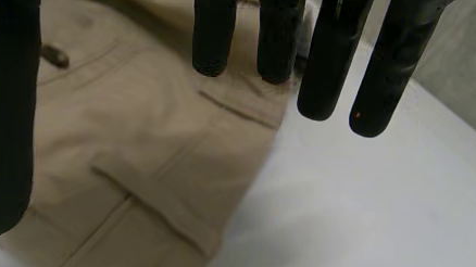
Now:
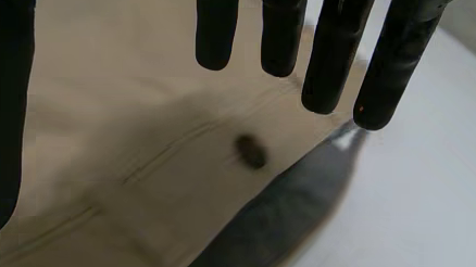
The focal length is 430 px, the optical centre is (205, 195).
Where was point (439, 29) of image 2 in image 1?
[471, 128]
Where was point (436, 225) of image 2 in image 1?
out of view
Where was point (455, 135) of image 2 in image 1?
out of view
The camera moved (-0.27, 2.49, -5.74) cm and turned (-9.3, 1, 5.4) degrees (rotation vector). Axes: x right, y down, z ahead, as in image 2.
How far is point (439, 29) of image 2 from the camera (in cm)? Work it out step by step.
Match in image 1: (471, 128)
Lens distortion: small
Corrected for the turn = (471, 128) rotated by (9.3, -1, -5.4) degrees = (461, 29)
Disparity in x = 461 - 439 = 22 px
Pixels from centre = 461 - 205 = 256 px
Depth = (focal length · move right - pixels from centre · move ahead) / disparity = (430 · (-0.27) - 256 · (-5.74)) / 22 = (-116.1 - (-1469.44)) / 22 = 1353.34 / 22 = 61.5 cm
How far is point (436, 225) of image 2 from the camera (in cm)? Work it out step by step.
Match in image 1: out of view, so can't triangulate
Depth ≈ 28.2 cm
